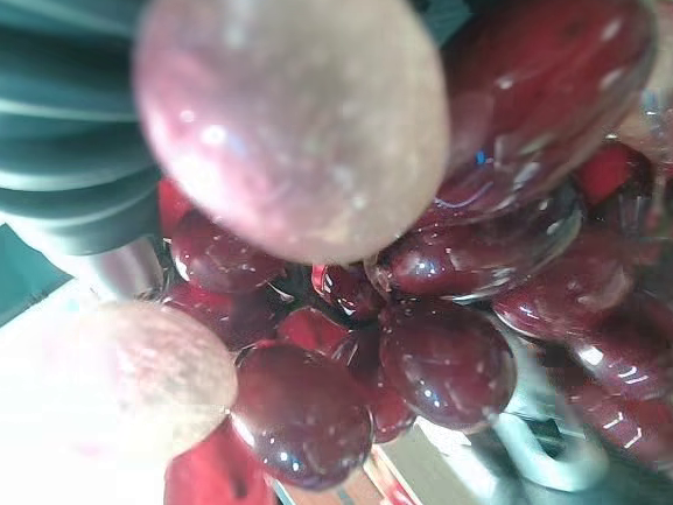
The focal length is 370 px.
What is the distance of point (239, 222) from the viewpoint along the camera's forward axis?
68mm

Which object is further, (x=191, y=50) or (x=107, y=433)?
(x=107, y=433)

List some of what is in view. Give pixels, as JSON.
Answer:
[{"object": "grapes", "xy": [444, 362]}]

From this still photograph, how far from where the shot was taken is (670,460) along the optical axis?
0.105 meters

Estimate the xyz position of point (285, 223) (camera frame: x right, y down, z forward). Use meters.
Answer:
(-0.009, -0.005, 0.065)

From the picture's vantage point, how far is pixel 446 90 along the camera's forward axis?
0.219ft

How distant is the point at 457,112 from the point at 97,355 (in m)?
0.090

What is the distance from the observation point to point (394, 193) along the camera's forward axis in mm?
66

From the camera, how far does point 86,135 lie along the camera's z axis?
0.209 ft

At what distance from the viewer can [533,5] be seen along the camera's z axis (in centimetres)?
6.4

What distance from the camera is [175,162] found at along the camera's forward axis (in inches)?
2.51

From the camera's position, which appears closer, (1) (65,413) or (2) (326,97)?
(2) (326,97)

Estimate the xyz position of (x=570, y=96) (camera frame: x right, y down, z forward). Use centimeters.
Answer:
(3.8, -2.5, 6.3)

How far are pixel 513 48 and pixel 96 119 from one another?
2.79 inches

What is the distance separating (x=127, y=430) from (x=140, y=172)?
0.059 m

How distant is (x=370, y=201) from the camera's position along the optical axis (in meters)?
0.065

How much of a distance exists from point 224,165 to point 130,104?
0.019m
